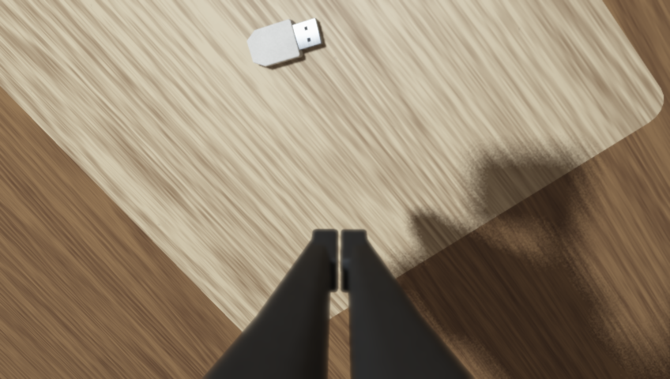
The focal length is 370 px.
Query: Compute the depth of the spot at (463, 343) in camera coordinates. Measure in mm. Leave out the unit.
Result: 230
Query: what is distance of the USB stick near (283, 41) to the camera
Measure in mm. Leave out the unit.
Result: 183
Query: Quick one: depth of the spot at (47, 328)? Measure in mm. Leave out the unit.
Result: 297
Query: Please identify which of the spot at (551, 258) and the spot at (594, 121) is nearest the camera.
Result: spot at (594, 121)
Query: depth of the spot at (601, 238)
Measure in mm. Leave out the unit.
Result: 194
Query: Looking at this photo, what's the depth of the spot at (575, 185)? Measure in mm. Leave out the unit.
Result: 187
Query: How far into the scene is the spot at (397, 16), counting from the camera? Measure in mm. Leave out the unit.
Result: 176
